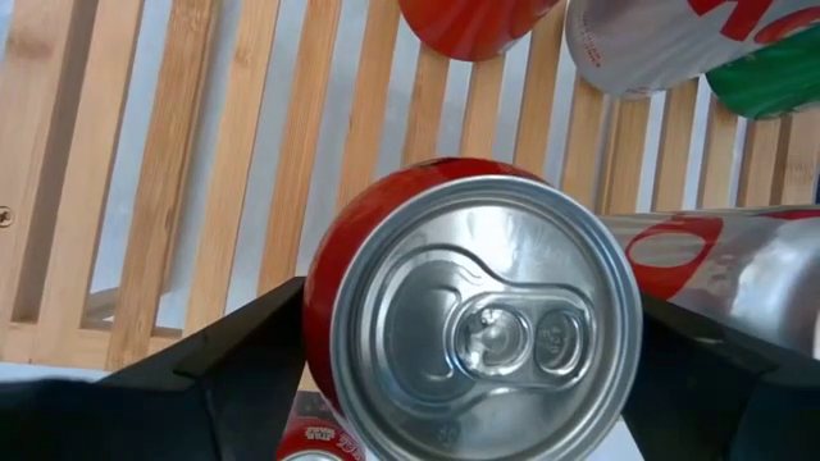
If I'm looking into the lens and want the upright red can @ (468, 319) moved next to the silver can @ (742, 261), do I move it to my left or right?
left
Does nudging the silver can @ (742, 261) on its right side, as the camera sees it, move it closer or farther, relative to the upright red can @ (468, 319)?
closer
